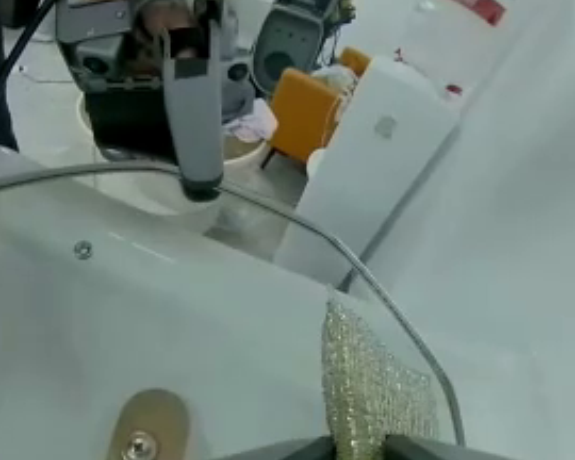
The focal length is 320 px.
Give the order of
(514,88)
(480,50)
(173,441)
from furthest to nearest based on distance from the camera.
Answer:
(480,50)
(514,88)
(173,441)

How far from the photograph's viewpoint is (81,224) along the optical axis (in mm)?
208

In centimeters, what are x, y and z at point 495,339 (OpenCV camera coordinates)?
(24.9, 13.0, 31.8)

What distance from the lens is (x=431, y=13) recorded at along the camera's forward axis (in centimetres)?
73.7

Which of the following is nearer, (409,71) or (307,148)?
(409,71)

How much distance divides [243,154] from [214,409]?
3.254ft

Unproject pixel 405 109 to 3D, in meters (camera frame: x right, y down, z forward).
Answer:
(0.311, -0.341, 0.832)

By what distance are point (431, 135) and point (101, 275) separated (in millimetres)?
886

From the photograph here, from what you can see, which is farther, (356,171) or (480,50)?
(356,171)

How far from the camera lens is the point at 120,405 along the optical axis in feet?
0.485

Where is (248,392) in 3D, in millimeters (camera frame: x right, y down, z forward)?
(-25, 90, 167)

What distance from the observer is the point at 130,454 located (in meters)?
0.132

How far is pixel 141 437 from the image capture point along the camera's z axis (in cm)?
13.9

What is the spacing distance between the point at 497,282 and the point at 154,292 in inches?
15.96

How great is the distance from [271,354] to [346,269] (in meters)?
1.058

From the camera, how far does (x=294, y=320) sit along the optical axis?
0.674 feet

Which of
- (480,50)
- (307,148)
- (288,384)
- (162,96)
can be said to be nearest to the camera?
(288,384)

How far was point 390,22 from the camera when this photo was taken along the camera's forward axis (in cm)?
241.7

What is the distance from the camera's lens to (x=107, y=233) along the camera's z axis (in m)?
0.208

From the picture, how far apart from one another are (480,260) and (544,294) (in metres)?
0.166

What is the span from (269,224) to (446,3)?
1086 mm

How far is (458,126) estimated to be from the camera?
82.0cm

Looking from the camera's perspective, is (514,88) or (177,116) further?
(514,88)
